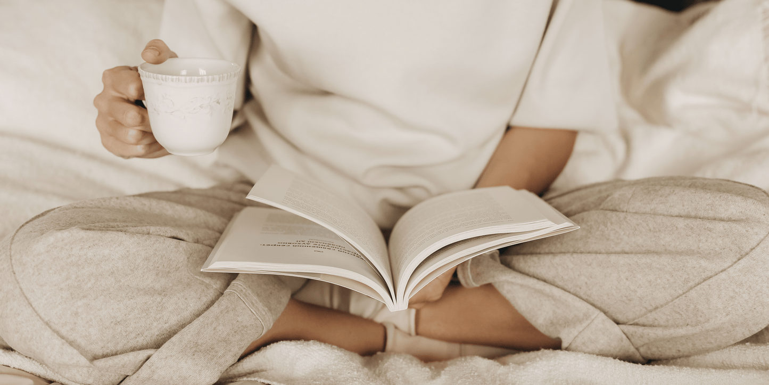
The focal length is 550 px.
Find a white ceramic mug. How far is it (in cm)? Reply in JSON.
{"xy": [190, 103], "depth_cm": 40.3}
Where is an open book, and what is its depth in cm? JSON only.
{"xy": [361, 243], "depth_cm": 43.0}
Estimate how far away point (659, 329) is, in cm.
47.4
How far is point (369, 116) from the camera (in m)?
0.59
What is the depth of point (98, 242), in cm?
42.3
